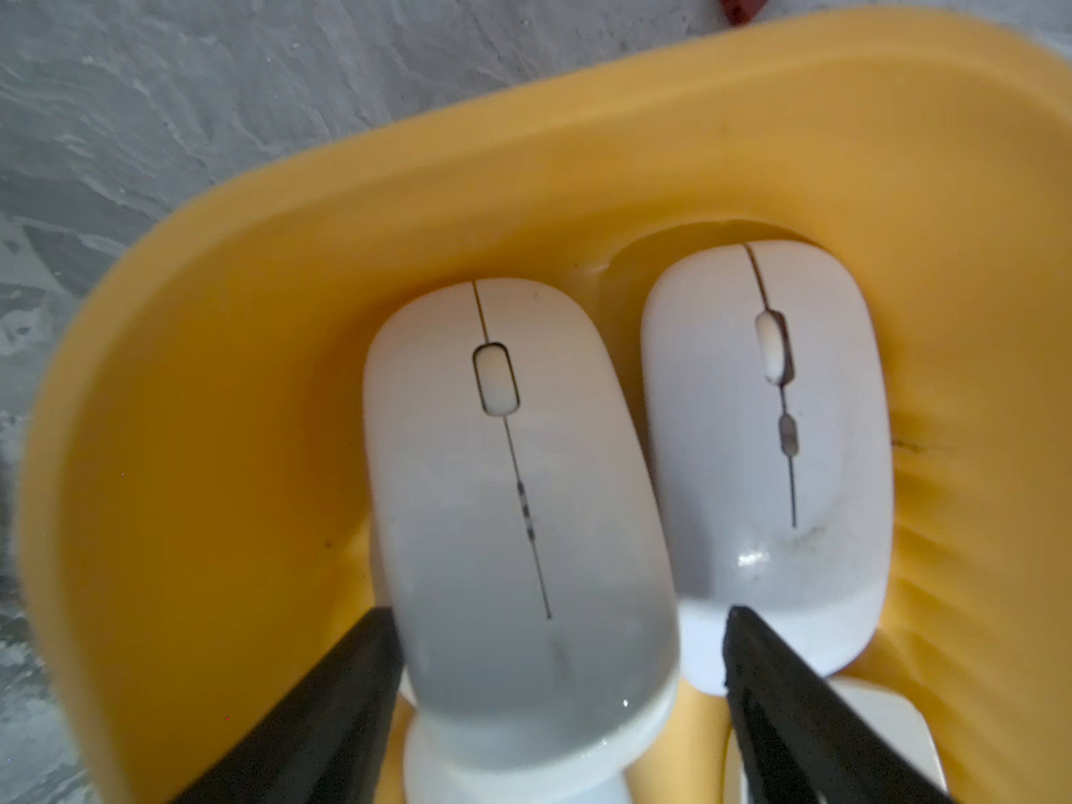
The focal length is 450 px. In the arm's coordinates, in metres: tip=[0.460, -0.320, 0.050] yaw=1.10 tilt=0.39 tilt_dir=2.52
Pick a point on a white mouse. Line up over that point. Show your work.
White mouse: pixel (529, 584)
Where the gripper would land: (565, 640)
Error right in the picture ≈ -0.007 m
Error up in the picture ≈ 0.016 m
Picture right, in the arm's axes = (cos(yaw), sin(yaw)) = (cos(1.10), sin(1.10)) = (0.454, 0.891)
Picture up, in the arm's axes = (-sin(yaw), cos(yaw)) = (-0.891, 0.454)
Move = error right × picture right + error up × picture up = -0.007 × (0.454, 0.891) + 0.016 × (-0.891, 0.454) = (-0.017, 0.001) m
New position = tip + move = (0.460, -0.320) + (-0.017, 0.001) = (0.443, -0.319) m
Distance to move = √((-0.017)² + 0.001²) = 0.017 m
Lined up already (within 0.02 m)? 0.017 < 0.02, so yes
